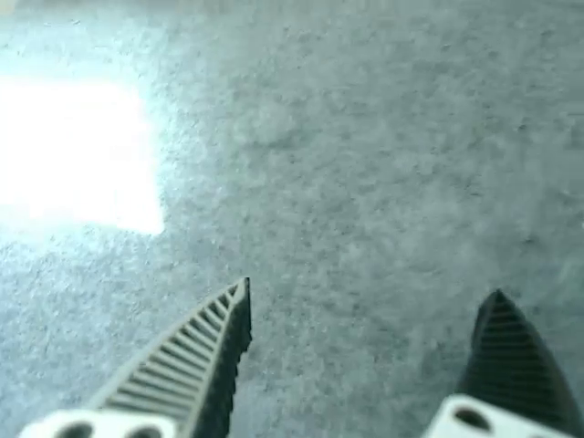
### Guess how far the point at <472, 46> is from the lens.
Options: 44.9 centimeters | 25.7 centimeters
25.7 centimeters

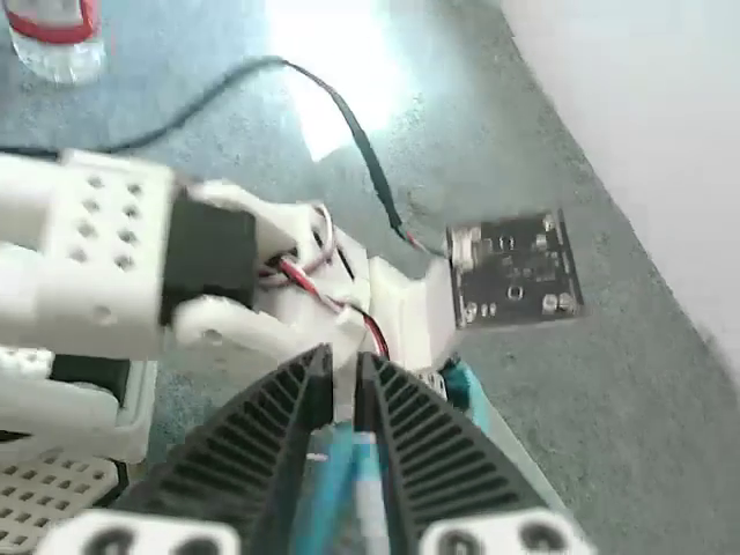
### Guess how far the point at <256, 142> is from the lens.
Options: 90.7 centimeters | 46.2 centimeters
46.2 centimeters

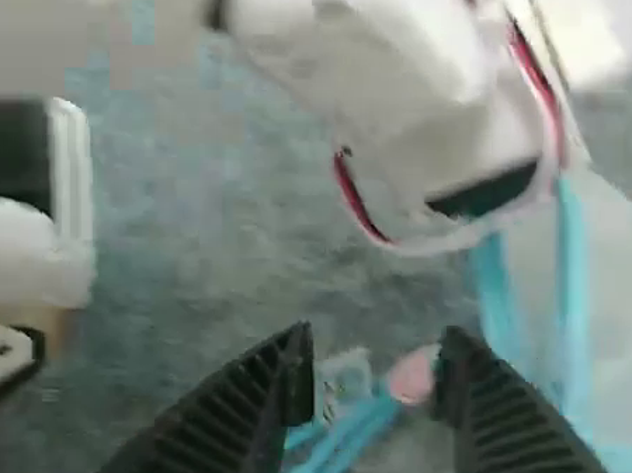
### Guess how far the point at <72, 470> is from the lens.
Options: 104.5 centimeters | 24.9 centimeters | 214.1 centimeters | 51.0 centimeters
24.9 centimeters

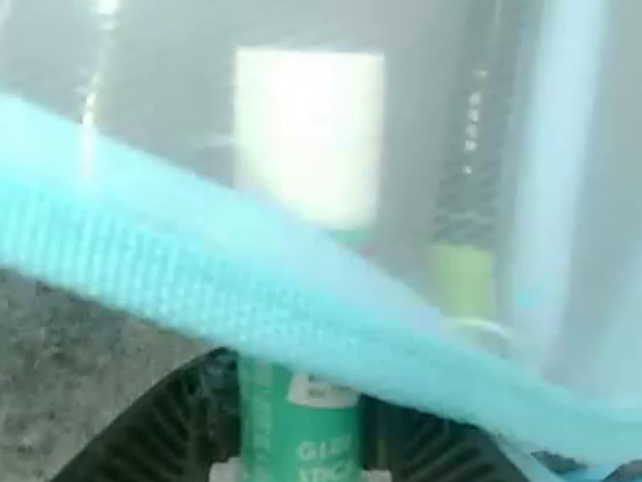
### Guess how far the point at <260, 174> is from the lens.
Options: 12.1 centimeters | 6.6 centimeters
12.1 centimeters

